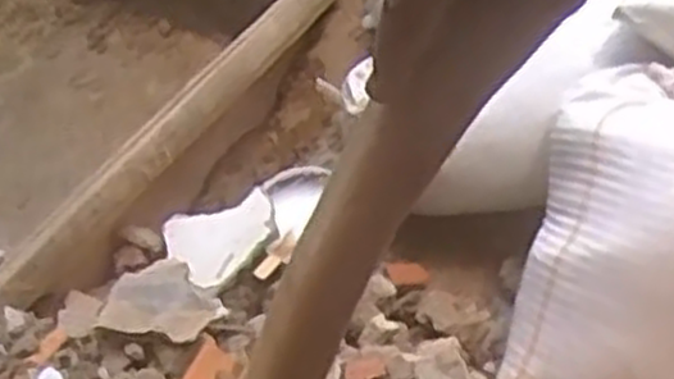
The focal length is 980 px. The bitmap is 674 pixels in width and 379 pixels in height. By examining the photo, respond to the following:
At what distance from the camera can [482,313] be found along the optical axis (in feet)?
5.111

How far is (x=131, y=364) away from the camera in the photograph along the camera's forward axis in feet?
3.679

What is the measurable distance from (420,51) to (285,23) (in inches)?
50.60

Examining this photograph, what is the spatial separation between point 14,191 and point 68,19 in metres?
0.435

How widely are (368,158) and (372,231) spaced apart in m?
0.036

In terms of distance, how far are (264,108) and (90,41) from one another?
1.648ft

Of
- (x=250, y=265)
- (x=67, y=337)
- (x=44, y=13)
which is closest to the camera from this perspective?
(x=67, y=337)

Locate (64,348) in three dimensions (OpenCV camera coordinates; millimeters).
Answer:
(-326, 191, 1156)

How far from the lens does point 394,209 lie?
396 mm

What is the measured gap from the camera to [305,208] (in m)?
1.433

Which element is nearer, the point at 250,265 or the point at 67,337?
the point at 67,337

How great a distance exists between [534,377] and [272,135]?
2.058 feet

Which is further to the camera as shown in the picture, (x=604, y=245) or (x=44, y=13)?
(x=44, y=13)

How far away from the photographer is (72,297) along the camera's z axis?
129.8cm

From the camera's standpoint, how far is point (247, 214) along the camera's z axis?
137.4 cm

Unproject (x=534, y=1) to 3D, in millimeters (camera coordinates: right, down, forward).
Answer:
(66, -63, 334)

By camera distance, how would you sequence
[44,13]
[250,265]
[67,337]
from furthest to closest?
1. [44,13]
2. [250,265]
3. [67,337]

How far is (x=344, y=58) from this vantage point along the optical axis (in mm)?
1655

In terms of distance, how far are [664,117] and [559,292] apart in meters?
0.266

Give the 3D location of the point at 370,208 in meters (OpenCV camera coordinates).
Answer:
(0.013, 0.007, 0.393)

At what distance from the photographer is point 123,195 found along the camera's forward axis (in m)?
1.372

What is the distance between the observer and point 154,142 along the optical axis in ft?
4.577
